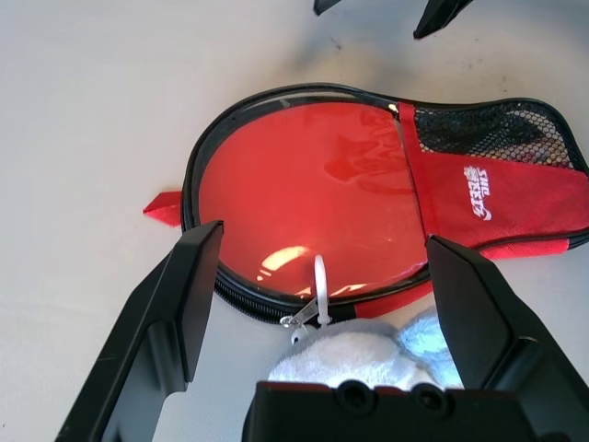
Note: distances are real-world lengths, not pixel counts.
<question>Between the spot at pixel (x=168, y=100) and the spot at pixel (x=402, y=23), what's the distance?</question>
<answer>The distance is about 228 mm.</answer>
<question>how far is the spot at pixel (x=40, y=37) from the spot at pixel (x=99, y=375) in real life</question>
<answer>Roughly 387 mm.</answer>
<question>Please determine how far apart the spot at pixel (x=533, y=402) and the spot at pixel (x=179, y=350) are.</question>
<answer>Straight line: 78 mm.</answer>
<question>Tell me how far into the scene the spot at pixel (x=533, y=402) sits, measured from the camera.</question>
<answer>Close to 76 mm.</answer>
